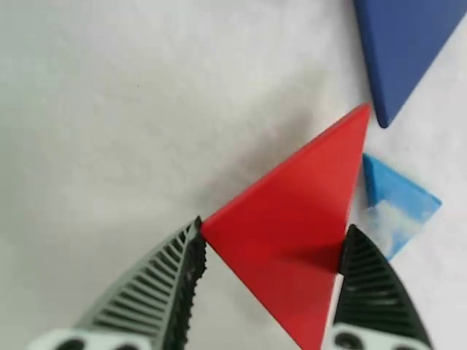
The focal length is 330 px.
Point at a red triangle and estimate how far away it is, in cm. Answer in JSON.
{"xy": [278, 235], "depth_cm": 11.0}
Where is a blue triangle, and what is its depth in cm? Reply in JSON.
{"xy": [404, 34], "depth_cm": 10.4}
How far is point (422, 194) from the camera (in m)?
0.124
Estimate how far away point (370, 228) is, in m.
0.131
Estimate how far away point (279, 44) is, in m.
0.114
